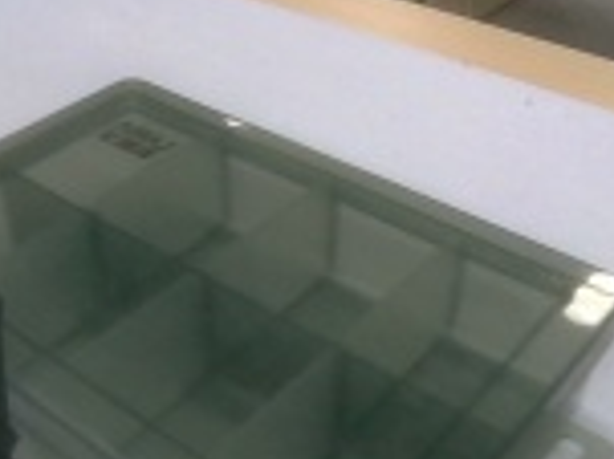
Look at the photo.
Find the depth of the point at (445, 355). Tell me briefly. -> It's roughly 22.6 cm from the lens.
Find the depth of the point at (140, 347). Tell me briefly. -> It's roughly 23.7 cm from the lens.
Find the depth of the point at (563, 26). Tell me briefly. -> It's roughly 214.4 cm from the lens.
